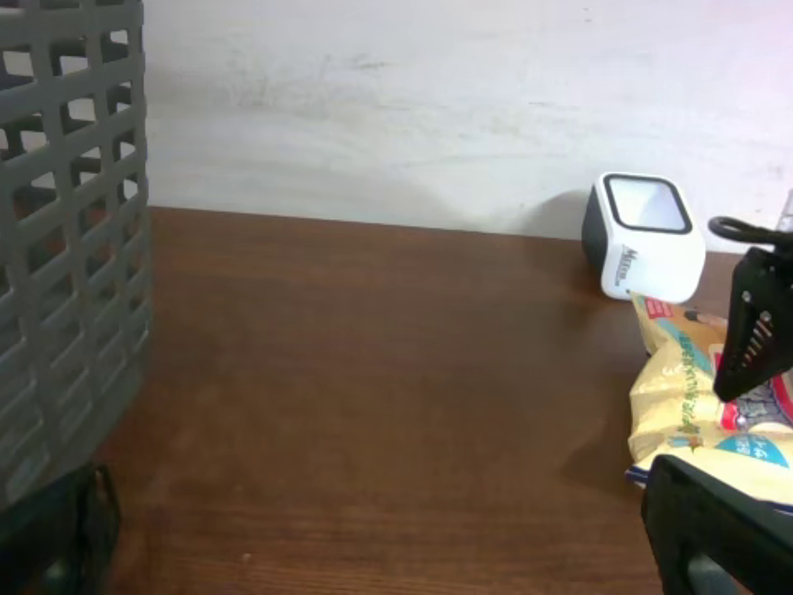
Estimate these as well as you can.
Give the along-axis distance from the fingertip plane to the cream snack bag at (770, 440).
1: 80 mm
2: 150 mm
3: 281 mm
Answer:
2
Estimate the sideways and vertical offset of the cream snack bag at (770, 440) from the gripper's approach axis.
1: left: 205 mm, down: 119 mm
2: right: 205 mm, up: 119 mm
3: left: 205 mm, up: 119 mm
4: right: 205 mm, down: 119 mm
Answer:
4
